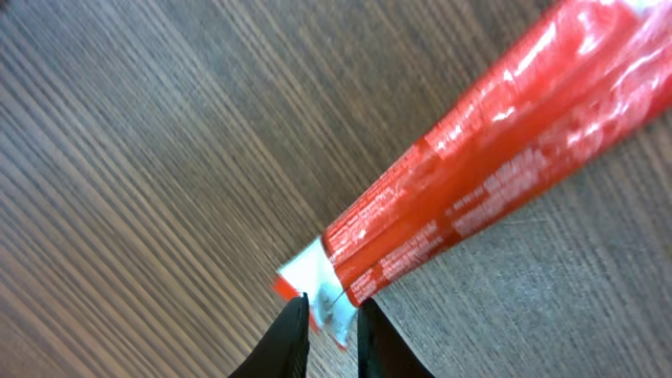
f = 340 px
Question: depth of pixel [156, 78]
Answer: about 10.4 cm

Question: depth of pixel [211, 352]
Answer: about 14.5 cm

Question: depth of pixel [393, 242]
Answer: about 9.1 cm

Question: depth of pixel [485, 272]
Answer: about 10.0 cm

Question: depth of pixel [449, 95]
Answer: about 8.5 cm

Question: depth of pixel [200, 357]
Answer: about 14.8 cm

